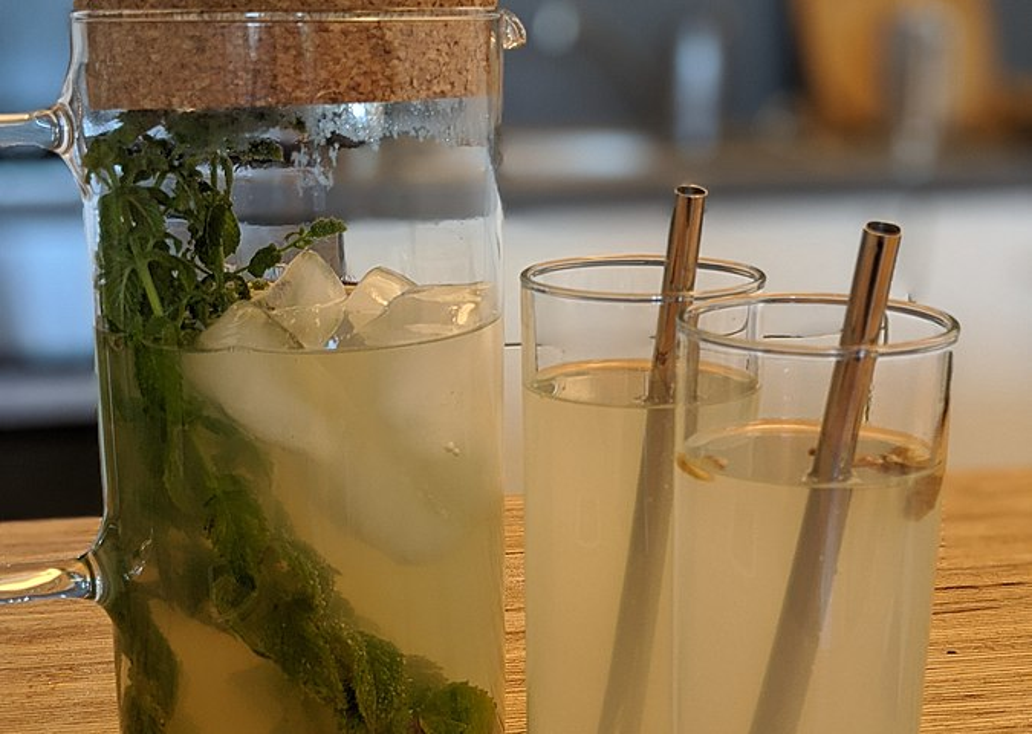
### What is the true length of the glass rim at [280, 16], not its size in pixels? No need to be exact. Reply in plain English.
It comes to about 100 mm.

### Please report the distance between the lens and the glass rim at [280, 16]. No need to be exact. Reply in plain English.
528 mm from the camera.

